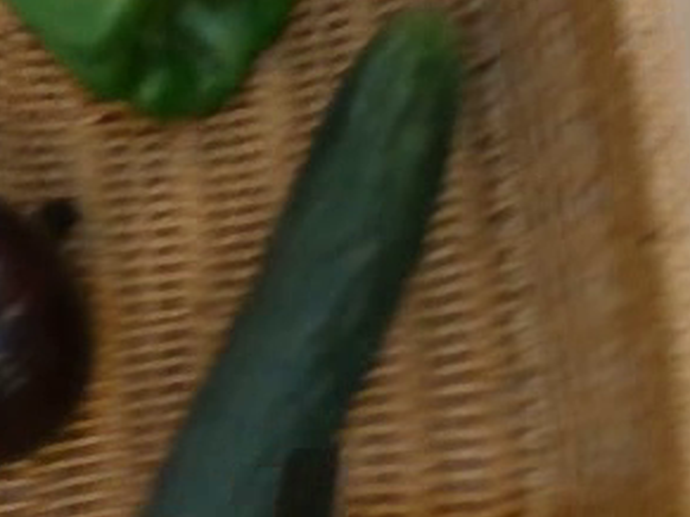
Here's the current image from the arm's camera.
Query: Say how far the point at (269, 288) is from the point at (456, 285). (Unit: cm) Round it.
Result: Roughly 6 cm
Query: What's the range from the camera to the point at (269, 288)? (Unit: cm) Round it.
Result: Roughly 36 cm
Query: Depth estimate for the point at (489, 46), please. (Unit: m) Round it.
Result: Roughly 0.39 m
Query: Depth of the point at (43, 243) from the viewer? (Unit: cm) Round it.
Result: Roughly 39 cm
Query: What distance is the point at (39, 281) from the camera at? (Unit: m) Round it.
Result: Roughly 0.37 m
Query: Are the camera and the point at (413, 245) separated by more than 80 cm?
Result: No
